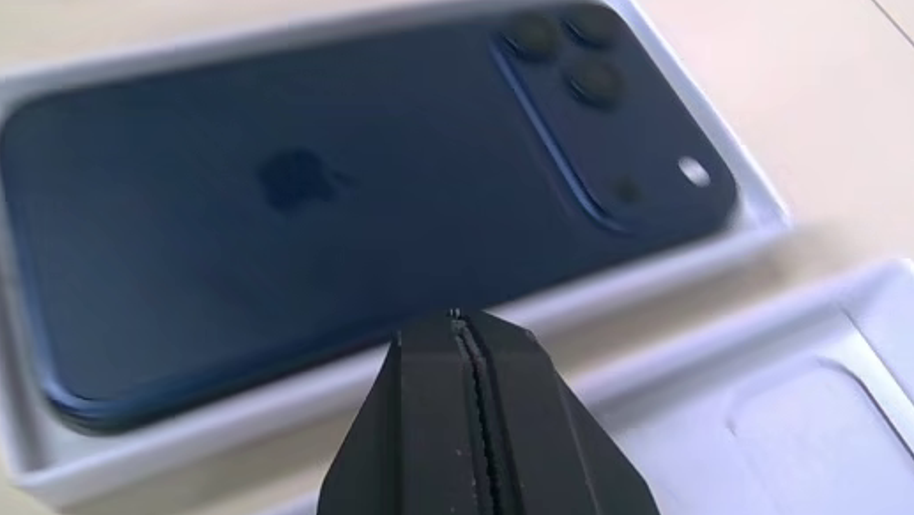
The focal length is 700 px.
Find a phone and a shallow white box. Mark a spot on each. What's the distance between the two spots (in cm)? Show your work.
Phone: at (230, 223), depth ≈ 14.1 cm
Shallow white box: at (792, 432), depth ≈ 14.9 cm
Gap across the image ≈ 12.7 cm
Depth gap = 14.9 − 14.1 = 0.8 cm
Straight-line distance = √(gap across the image² + depth gap²) = √(12.7² + 0.8²) = 12.7 cm
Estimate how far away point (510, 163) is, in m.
0.158
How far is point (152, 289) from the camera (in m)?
0.132
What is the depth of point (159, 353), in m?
0.126
